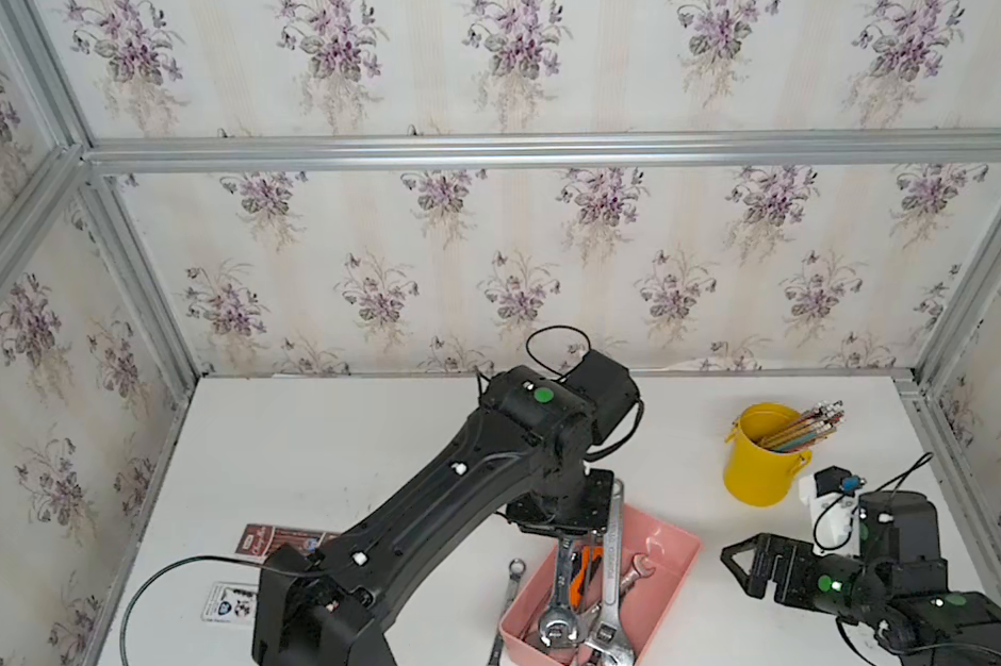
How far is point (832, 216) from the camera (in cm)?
107.8
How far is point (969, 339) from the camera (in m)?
1.178
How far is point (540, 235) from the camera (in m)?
1.090
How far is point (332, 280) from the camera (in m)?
1.139
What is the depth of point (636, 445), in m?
0.722
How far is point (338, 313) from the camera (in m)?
1.173
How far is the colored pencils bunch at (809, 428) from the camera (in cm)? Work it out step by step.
True size ≈ 9.9 cm
Edge pixels: (774, 449), (844, 407)
Apparent size = √((844 − 774)² + (449 − 407)²) = 82 px
Focal length ≈ 780 px
Depth = focal length × true size / apparent size = 780 × 9.9 / 82 = 94.2 cm
